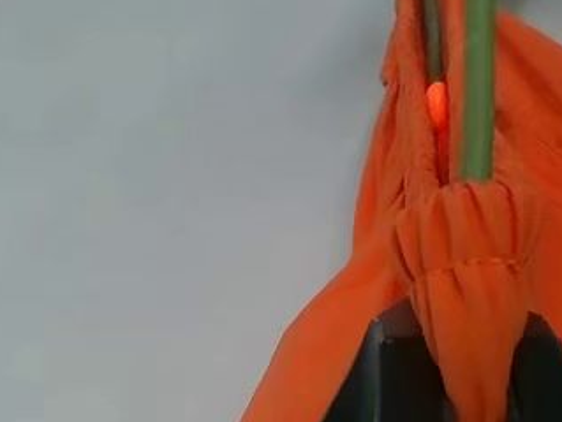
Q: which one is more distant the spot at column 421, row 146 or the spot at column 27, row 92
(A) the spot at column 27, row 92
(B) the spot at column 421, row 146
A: A
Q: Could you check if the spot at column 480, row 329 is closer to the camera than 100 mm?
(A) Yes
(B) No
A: A
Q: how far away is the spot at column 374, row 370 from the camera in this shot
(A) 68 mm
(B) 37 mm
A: A
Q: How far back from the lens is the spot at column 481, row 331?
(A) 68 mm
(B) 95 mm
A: A
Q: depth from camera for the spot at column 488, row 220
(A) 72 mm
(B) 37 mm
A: A
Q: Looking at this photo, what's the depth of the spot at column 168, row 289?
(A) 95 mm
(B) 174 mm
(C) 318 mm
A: C
